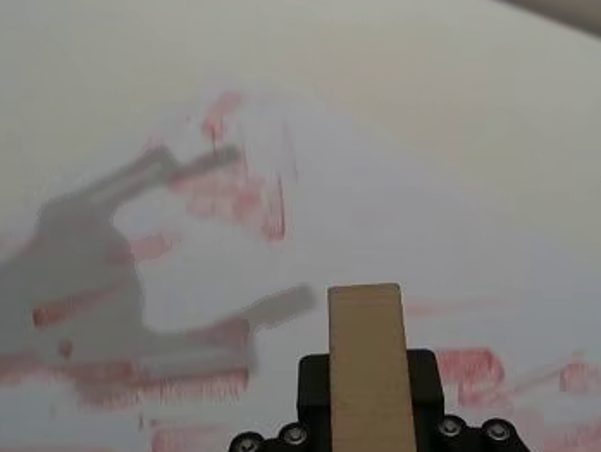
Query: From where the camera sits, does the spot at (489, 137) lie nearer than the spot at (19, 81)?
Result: yes
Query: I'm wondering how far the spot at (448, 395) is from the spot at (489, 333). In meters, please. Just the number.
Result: 0.028
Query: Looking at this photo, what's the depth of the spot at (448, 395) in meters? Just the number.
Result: 0.226
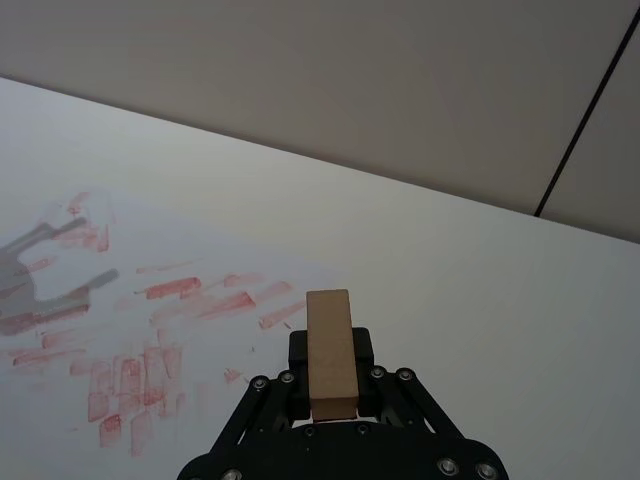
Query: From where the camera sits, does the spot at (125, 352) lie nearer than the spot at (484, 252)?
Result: yes
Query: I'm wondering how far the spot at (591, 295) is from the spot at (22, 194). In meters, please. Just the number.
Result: 0.527
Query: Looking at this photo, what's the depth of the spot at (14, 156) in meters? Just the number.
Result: 0.436
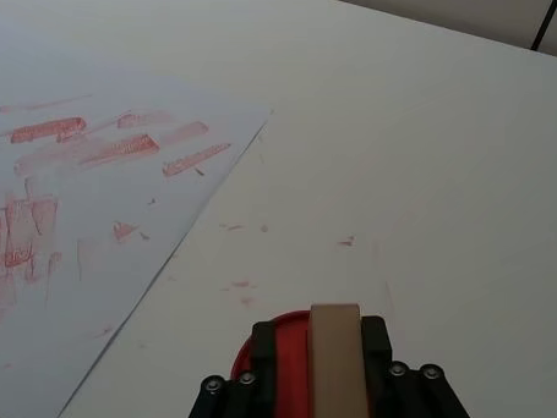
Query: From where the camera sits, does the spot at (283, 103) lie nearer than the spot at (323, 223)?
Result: no
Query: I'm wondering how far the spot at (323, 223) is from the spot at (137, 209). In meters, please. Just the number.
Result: 0.102
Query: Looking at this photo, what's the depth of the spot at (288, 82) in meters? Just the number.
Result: 0.323
